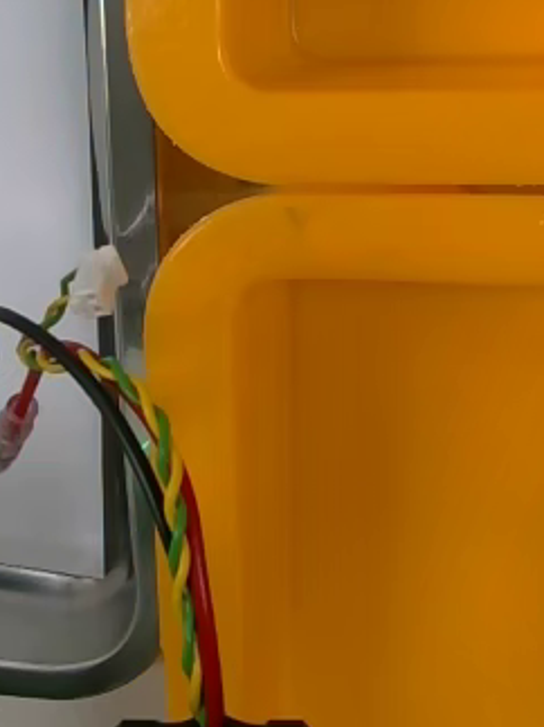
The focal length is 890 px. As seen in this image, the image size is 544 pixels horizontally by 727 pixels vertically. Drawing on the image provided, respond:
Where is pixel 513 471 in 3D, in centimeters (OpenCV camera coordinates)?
(6.1, 2.7, 22.9)

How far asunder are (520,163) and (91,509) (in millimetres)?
156

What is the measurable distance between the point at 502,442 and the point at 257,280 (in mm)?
100

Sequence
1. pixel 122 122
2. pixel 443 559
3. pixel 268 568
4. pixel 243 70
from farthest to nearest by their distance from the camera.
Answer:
pixel 443 559 → pixel 268 568 → pixel 122 122 → pixel 243 70

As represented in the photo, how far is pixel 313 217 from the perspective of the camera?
0.149 metres

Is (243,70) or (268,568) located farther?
(268,568)

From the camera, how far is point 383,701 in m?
0.257

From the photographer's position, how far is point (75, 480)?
24.6 centimetres

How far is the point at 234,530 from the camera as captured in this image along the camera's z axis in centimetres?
17.2

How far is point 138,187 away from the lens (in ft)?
0.624

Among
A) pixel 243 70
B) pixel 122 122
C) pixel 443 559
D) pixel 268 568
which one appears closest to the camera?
pixel 243 70

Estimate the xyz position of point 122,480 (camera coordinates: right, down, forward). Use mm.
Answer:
(-41, 32, 241)

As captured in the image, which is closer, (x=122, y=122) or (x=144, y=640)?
(x=122, y=122)

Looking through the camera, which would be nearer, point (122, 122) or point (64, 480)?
point (122, 122)

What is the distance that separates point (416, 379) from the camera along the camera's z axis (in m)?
0.225

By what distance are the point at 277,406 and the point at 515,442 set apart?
0.200ft

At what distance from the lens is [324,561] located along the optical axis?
24.5cm

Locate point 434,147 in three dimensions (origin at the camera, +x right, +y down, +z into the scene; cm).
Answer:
(2.6, -3.5, 14.4)

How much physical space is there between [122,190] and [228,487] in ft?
0.228

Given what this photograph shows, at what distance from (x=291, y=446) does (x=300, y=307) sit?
3.8 centimetres

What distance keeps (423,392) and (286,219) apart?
89 mm

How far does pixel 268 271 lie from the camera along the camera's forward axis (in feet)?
0.504

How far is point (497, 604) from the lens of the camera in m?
0.242
